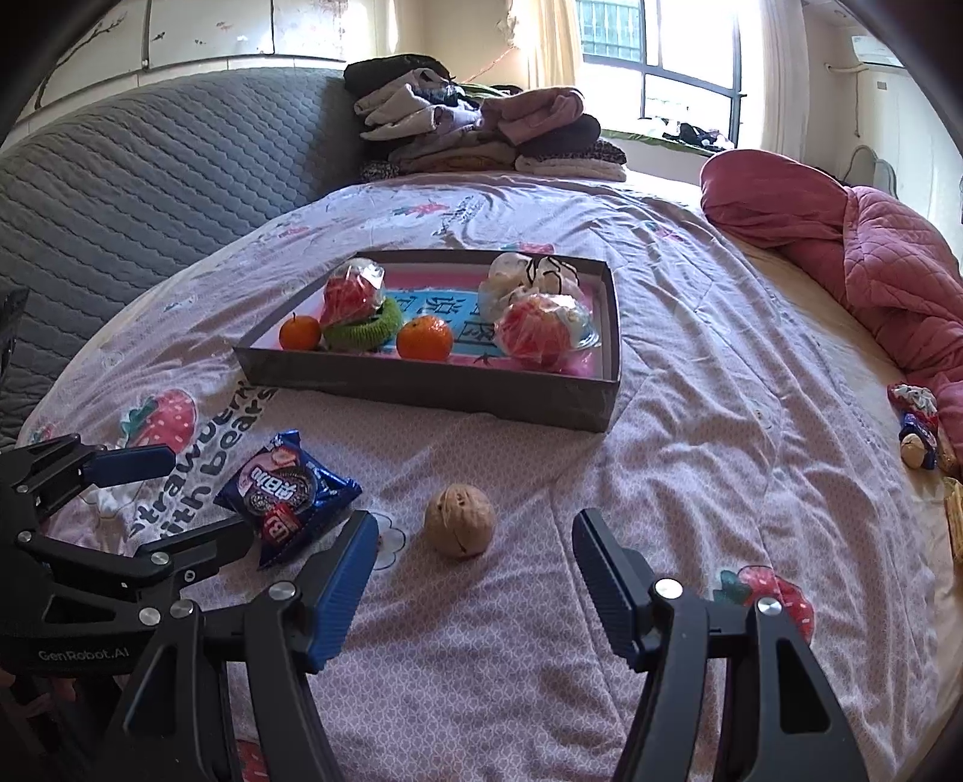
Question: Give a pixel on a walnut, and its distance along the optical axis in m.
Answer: <461, 521>, 0.15 m

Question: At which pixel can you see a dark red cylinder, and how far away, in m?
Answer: No dark red cylinder in view.

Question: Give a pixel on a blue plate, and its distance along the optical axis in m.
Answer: No blue plate in this image.

